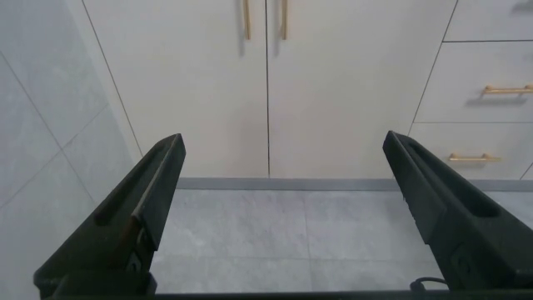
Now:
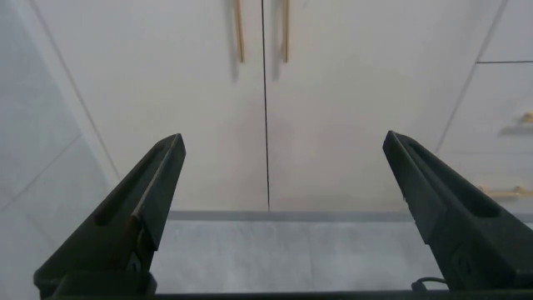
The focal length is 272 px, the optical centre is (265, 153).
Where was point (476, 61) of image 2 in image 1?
[442, 40]
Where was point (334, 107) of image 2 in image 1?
[324, 79]
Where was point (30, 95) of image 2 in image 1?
[72, 65]
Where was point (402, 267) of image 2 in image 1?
[386, 227]
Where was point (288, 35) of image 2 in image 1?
[286, 16]
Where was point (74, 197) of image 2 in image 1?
[102, 157]
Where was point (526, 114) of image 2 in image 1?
[486, 87]
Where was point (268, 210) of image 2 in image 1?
[268, 176]
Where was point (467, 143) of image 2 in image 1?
[439, 114]
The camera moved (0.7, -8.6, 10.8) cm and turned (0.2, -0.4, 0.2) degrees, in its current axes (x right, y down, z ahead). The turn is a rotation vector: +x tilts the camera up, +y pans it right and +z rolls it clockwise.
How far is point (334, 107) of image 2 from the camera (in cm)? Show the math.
In image 1: (324, 79)
Lens distortion: small
With the camera's turn undone = (324, 79) rotated by (-0.2, 0.4, -0.2) degrees = (326, 80)
Parallax in y = 80 − 107 = -27 px
Pixels from centre = 80 − 153 = -73 px
Depth = (focal length × move down − pixels from centre × move ahead) / parallax = (272 × (-8.6) − (-73) × 10.8) / (-27) = (-2339.2 − (-788.4)) / (-27) = -1550.8 / (-27) = 57.4 cm
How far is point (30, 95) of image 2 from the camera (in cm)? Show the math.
In image 1: (72, 65)
Lens distortion: small
With the camera's turn undone = (72, 65) rotated by (-0.2, 0.4, -0.2) degrees = (75, 67)
Parallax in x = 75 − 30 = 45 px
Pixels from centre = 75 − 265 = -190 px
Depth = (focal length × move right − pixels from centre × move ahead) / parallax = (272 × 0.7 − (-190) × 10.8) / 45 = (190.4 − (-2052)) / 45 = 2242.4 / 45 = 49.8 cm
